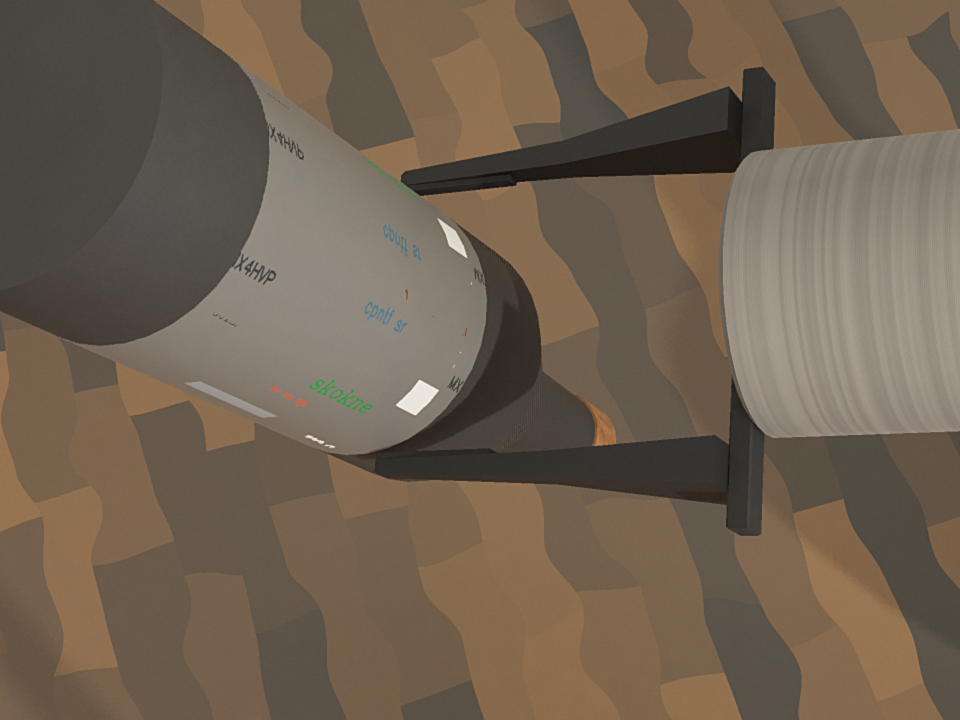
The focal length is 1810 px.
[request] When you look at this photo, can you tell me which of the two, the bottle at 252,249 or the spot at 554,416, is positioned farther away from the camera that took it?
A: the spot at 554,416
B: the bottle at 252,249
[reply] A
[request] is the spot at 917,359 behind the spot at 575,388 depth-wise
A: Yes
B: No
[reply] B
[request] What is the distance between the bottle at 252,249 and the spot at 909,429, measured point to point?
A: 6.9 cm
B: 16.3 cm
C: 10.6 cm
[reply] B
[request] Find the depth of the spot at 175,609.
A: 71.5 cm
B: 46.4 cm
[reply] A
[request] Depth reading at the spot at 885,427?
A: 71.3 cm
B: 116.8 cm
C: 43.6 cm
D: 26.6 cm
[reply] C
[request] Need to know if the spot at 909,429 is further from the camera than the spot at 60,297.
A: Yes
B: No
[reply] A
